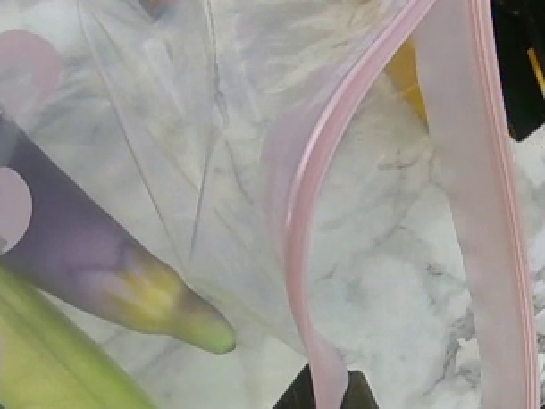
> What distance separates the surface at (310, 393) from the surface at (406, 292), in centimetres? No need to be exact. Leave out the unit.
32
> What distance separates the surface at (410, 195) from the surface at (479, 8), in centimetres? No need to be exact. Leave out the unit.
33
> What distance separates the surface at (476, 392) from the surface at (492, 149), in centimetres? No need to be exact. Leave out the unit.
34
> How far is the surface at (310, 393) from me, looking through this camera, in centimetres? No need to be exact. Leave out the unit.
12
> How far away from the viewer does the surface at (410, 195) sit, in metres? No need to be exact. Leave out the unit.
0.45
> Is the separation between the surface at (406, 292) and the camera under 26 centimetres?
No
